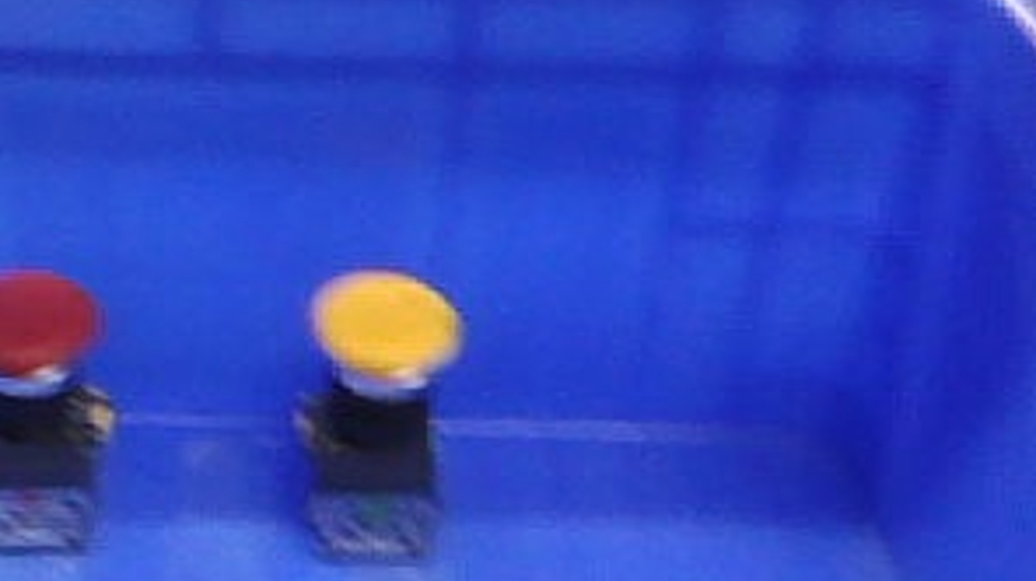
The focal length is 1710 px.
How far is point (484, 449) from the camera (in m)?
0.49
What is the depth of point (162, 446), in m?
0.49
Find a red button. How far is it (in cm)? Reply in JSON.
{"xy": [22, 320], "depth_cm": 42.5}
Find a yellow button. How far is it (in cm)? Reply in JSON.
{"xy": [390, 327], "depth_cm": 42.4}
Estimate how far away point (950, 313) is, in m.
0.43
